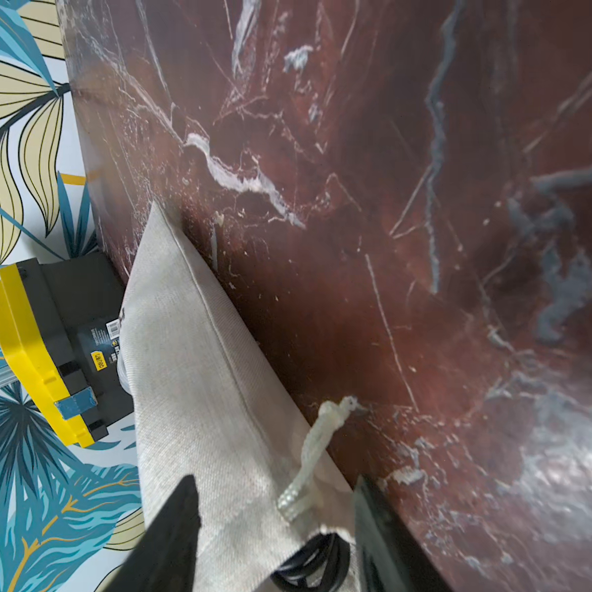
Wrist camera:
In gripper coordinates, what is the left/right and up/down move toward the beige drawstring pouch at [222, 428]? You'd move 2.3 centimetres left and 2.4 centimetres down.
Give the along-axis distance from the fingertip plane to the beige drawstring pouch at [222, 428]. Approximately 4.5 centimetres.
